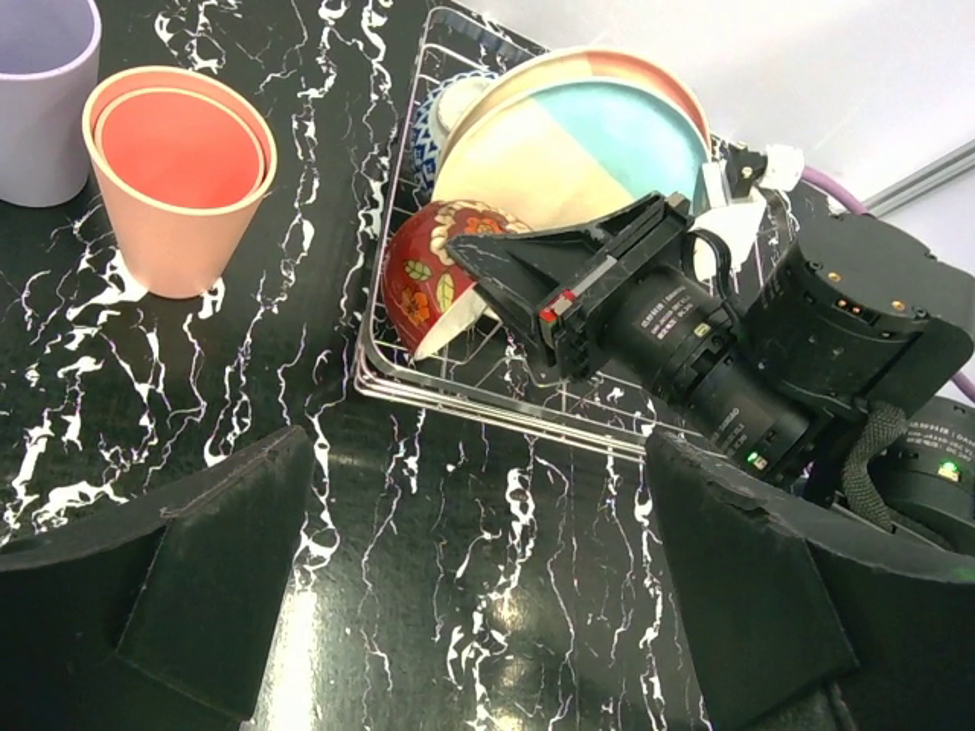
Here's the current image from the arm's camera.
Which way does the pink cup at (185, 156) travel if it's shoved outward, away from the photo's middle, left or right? left
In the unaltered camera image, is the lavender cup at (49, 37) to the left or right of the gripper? left
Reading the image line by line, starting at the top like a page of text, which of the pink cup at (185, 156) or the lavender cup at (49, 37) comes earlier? the lavender cup
